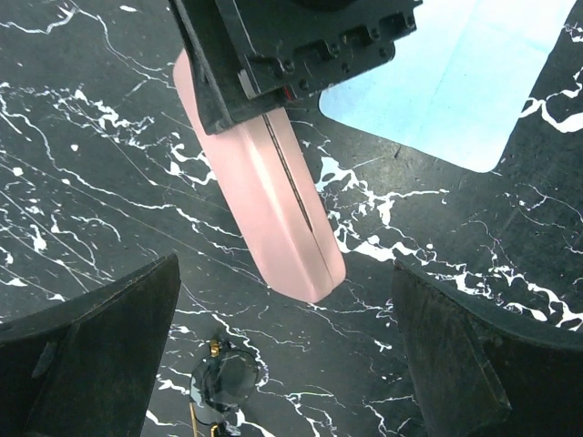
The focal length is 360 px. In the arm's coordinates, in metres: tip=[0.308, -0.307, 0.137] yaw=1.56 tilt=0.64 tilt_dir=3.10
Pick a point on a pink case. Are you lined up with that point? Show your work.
Pink case: pixel (298, 259)
Where the gripper would land if lowered straight down: (280, 235)
Error right in the picture ~ 0.010 m
Error up in the picture ~ -0.014 m
Picture right, in the arm's axes = (cos(yaw), sin(yaw)) = (cos(1.56), sin(1.56)) = (0.011, 1.000)
Picture up, in the arm's axes = (-sin(yaw), cos(yaw)) = (-1.000, 0.011)
Move = error right * picture right + error up * picture up = 0.010 * (0.011, 1.000) + (-0.014) * (-1.000, 0.011) = (0.014, 0.010) m
Target = tip + move = (0.308, -0.307) + (0.014, 0.010) = (0.322, -0.297) m
Length of the move = sqrt(0.014**2 + 0.010**2) = 0.017 m
Lined up (within 0.02 m)? 0.017 < 0.02, so yes
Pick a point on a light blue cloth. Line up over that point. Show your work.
Light blue cloth: pixel (452, 93)
Where the gripper would land if lowered straight down: (280, 235)
Error right in the picture ~ 0.119 m
Error up in the picture ~ 0.082 m
Picture right, in the arm's axes = (cos(yaw), sin(yaw)) = (cos(1.56), sin(1.56)) = (0.011, 1.000)
Picture up, in the arm's axes = (-sin(yaw), cos(yaw)) = (-1.000, 0.011)
Move = error right * picture right + error up * picture up = 0.119 * (0.011, 1.000) + 0.082 * (-1.000, 0.011) = (-0.081, 0.120) m
Target = tip + move = (0.308, -0.307) + (-0.081, 0.120) = (0.227, -0.187) m
Length of the move = sqrt((-0.081)**2 + 0.120**2) = 0.145 m
Lined up before the move (within 0.02 m)? 0.145 >= 0.02, so no
